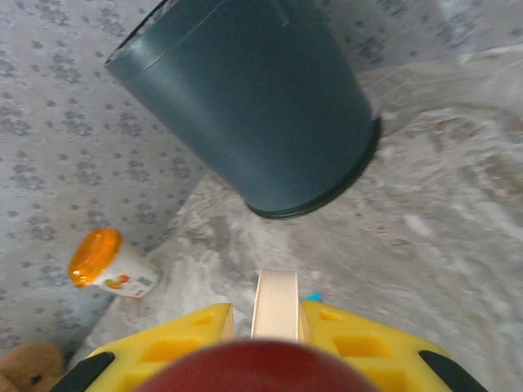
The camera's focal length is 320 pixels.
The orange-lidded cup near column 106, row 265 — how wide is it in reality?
11.7 cm.
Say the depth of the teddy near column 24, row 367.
46.4 cm.
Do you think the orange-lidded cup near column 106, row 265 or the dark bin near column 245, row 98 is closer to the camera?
The dark bin.
